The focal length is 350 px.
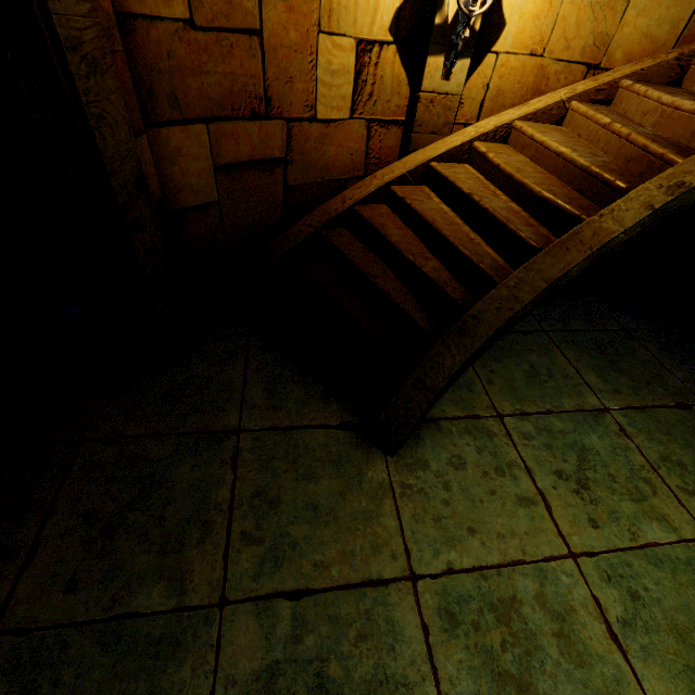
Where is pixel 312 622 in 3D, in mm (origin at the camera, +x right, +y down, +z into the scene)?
(-197, 1533, 1936)

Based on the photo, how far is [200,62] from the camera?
2633mm

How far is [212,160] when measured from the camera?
3088 mm

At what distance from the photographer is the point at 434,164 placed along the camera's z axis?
3.78 metres

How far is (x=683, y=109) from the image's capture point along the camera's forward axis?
8.19 feet

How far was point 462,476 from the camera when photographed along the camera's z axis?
2.66m

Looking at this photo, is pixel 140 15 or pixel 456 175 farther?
pixel 456 175

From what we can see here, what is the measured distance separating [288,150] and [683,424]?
15.2 feet

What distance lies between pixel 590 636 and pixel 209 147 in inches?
174

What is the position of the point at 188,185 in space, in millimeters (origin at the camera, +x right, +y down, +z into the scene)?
(-1398, -1426, 3053)

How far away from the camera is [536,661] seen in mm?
1914

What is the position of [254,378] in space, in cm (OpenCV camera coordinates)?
(-84, 28, 313)

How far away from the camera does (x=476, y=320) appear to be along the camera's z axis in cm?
256

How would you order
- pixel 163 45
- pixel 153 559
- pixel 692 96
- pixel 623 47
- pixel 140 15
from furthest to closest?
pixel 623 47 → pixel 692 96 → pixel 163 45 → pixel 140 15 → pixel 153 559

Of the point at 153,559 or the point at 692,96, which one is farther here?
the point at 692,96

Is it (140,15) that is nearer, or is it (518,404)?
(140,15)

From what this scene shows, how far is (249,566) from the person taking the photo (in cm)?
210

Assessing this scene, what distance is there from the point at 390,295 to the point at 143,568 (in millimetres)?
2606

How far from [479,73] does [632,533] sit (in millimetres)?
4424

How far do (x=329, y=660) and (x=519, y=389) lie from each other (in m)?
2.65

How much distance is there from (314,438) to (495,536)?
4.75 ft

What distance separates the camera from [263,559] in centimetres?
213

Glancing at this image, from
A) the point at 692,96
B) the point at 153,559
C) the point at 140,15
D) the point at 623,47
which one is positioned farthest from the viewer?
the point at 623,47
